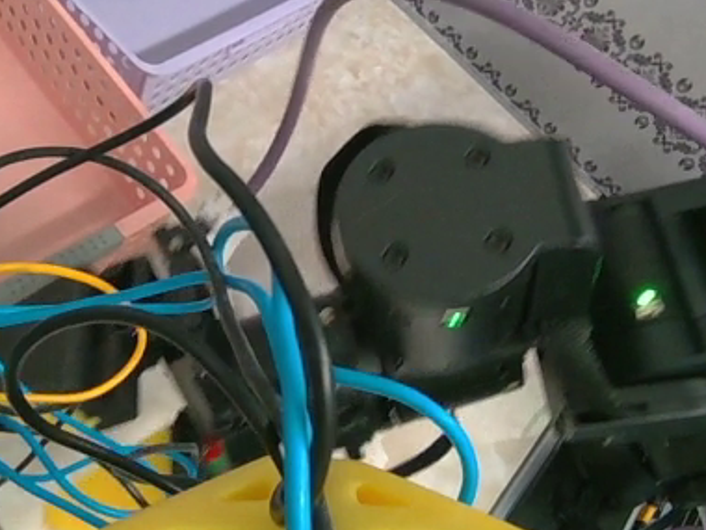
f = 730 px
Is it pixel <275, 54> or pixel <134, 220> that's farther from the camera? Pixel <275, 54>.
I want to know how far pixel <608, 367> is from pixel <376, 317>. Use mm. Around 88mm.
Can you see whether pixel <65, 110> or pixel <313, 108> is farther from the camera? Pixel <313, 108>.
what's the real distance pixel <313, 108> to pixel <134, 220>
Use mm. Around 254mm.
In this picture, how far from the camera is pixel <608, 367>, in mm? Around 240mm.
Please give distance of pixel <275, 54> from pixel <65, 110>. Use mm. Around 204mm.
